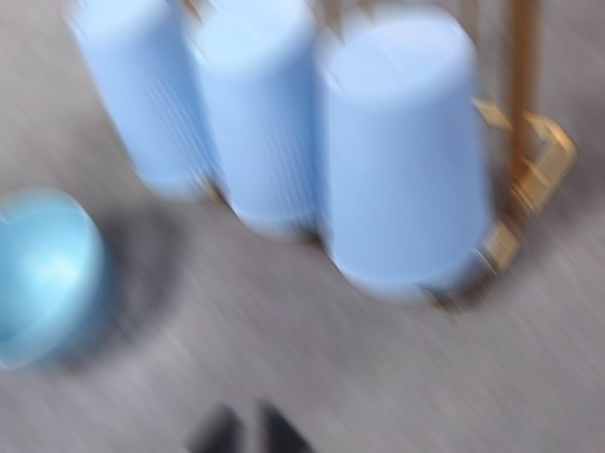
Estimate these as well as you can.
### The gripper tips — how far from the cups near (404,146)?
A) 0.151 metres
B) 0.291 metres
A)

